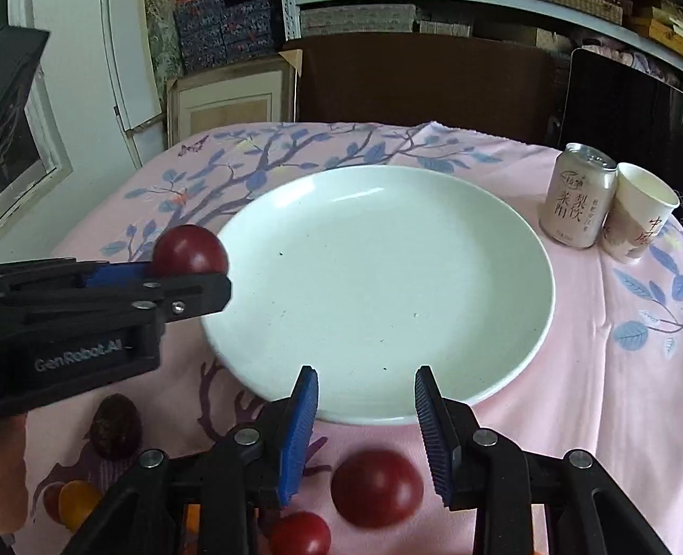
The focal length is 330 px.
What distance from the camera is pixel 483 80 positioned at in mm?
788

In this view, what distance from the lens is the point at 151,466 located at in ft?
0.195

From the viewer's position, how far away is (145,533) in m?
0.040

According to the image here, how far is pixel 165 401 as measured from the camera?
18.6 cm

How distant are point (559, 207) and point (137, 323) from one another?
1.032 ft

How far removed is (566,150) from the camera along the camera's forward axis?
226mm

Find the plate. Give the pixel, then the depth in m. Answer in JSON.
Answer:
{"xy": [392, 276], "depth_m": 0.243}

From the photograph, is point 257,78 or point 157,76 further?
point 157,76

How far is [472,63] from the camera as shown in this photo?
30.24 inches

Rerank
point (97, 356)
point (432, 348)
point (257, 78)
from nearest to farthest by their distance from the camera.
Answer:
point (97, 356), point (432, 348), point (257, 78)

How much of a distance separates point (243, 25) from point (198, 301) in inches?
53.71

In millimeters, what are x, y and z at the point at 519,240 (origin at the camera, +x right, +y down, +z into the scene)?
(139, -31, 231)

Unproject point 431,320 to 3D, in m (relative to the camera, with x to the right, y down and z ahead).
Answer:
(0.060, 0.028, 0.211)

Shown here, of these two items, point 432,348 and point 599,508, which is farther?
point 432,348

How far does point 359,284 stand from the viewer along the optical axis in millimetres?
241

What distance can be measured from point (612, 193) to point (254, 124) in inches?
21.91

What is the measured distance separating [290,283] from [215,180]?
9.36 inches

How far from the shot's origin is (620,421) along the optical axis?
0.137 meters
